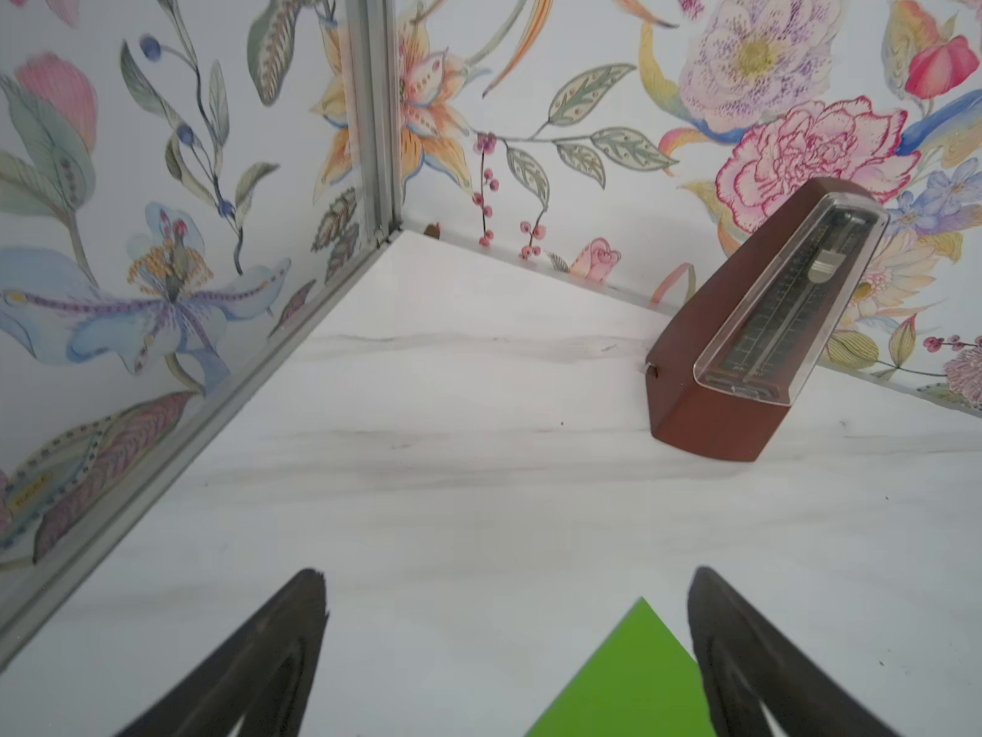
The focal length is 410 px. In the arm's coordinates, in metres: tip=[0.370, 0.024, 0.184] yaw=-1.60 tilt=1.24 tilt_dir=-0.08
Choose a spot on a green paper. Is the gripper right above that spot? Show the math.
Green paper: pixel (633, 694)
Spot straight below the gripper: (453, 705)
Error right in the picture ≈ 0.103 m
Error up in the picture ≈ 0.005 m
Picture right, in the arm's axes = (cos(yaw), sin(yaw)) = (cos(-1.60), sin(-1.60)) = (-0.029, -1.000)
Picture up, in the arm's axes = (-sin(yaw), cos(yaw)) = (1.000, -0.029)
Move = error right × picture right + error up × picture up = 0.103 × (-0.029, -1.000) + 0.005 × (1.000, -0.029) = (0.002, -0.103) m
Target = tip + move = (0.370, 0.024) + (0.002, -0.103) = (0.372, -0.079) m
Distance to move = √(0.002² + (-0.103)²) = 0.103 m
Lined up (within 0.02 m)? 0.103 ≥ 0.02, so no
